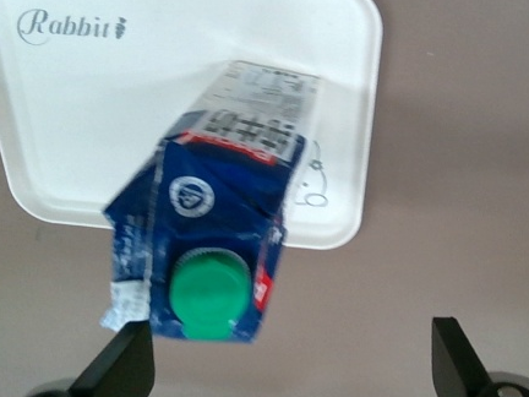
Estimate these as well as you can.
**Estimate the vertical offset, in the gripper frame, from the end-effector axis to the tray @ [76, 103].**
up 7.5 cm

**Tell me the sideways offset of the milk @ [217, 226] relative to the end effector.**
left 3.2 cm

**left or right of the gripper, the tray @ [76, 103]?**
left

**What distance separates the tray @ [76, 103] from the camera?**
about 37.9 cm

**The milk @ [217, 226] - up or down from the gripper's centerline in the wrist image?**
up

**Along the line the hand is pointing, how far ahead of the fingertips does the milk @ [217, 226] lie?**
about 3.1 cm

